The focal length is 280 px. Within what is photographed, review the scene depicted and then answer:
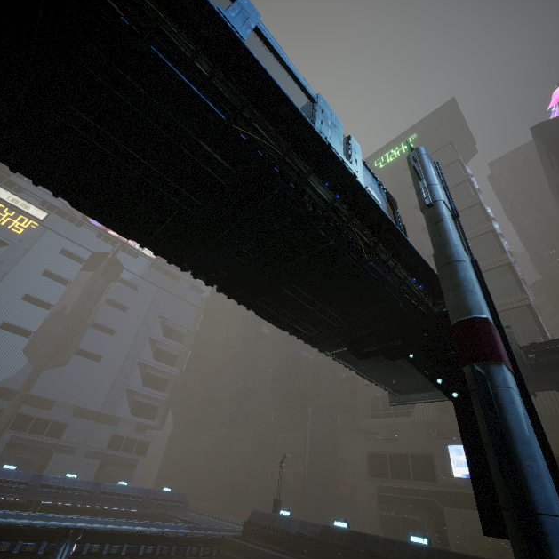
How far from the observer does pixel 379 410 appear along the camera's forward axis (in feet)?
123

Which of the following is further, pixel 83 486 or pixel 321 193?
pixel 83 486

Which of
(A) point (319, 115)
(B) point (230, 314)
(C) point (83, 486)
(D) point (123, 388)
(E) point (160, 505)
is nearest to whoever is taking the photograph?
(A) point (319, 115)

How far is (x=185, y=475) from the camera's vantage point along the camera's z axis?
5825cm

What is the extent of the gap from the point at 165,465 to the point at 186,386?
16.9 m

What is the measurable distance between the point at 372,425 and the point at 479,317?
114 feet

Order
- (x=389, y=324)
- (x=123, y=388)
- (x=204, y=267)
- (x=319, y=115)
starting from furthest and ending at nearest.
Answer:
(x=123, y=388) > (x=389, y=324) > (x=204, y=267) > (x=319, y=115)

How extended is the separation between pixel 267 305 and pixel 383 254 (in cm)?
390

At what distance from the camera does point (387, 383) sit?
13.5 meters

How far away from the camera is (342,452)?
4185 centimetres

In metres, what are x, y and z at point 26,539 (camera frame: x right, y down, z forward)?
(-16.10, 16.55, 18.03)

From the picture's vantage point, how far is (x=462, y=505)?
1053 inches

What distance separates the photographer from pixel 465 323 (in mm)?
6785

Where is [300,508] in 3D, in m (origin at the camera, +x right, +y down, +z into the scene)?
(2.79, 29.86, 36.99)

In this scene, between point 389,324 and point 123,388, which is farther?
point 123,388

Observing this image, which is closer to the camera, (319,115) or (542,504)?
(542,504)

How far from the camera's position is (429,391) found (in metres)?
13.6

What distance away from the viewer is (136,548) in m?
21.2

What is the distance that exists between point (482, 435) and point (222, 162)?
7401 mm

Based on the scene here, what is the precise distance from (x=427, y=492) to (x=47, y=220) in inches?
3158

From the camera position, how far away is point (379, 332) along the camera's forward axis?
9314 millimetres

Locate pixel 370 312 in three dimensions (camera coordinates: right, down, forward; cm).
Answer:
(282, 102, 885)

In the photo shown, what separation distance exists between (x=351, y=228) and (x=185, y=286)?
77774mm
